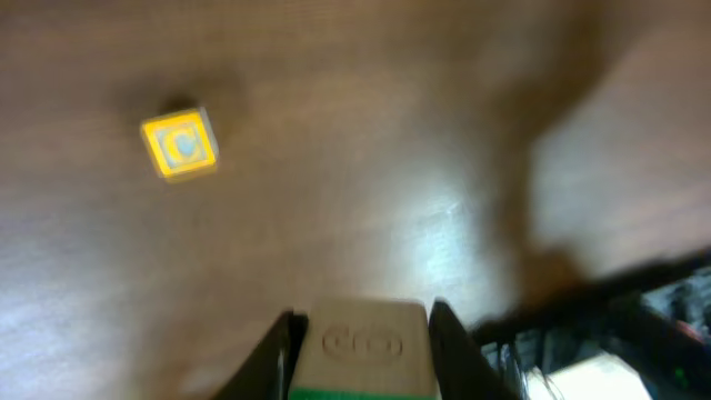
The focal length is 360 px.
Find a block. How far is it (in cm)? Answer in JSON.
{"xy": [179, 138], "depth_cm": 19.7}
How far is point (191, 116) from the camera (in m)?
0.195
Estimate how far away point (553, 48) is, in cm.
27.7
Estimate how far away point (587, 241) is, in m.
0.364
